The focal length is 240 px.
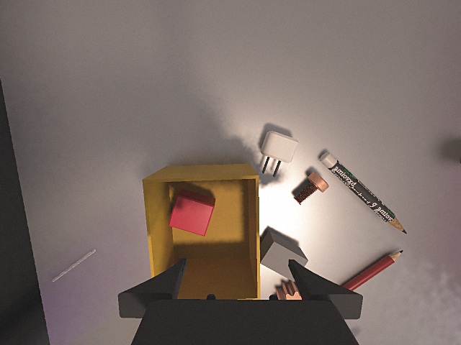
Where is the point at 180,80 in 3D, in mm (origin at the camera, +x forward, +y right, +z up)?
(253, -53, 97)

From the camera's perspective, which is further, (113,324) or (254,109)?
(113,324)

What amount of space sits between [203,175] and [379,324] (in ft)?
0.995

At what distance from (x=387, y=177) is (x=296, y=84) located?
14.8cm

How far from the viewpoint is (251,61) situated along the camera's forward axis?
25.1cm

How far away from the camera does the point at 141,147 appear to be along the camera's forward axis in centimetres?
26.4

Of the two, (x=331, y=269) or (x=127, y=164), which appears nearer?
(x=127, y=164)

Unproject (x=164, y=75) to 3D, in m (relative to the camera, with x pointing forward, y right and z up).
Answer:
(0.252, -0.068, 0.101)

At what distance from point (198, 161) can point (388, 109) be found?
21.6 cm

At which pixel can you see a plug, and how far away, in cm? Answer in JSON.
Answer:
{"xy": [278, 148], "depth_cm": 24.1}

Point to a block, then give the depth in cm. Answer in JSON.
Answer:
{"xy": [280, 254], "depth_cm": 25.5}

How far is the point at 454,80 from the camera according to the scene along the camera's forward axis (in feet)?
0.846

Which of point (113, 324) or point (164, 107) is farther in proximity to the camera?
point (113, 324)

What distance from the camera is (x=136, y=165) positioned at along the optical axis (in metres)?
0.267

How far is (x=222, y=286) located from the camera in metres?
0.229

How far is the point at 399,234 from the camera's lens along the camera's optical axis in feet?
0.937

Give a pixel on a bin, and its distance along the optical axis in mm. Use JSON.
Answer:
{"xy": [225, 235], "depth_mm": 279}

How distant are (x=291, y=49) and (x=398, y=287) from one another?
1.021 ft

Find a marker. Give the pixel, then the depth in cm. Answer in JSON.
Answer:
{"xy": [360, 190], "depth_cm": 26.2}

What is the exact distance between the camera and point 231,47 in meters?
0.248

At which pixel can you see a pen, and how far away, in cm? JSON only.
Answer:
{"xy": [372, 271], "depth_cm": 28.3}

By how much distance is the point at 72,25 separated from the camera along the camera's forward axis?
0.242 meters

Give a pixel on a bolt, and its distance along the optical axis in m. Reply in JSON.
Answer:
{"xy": [312, 187], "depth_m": 0.259}
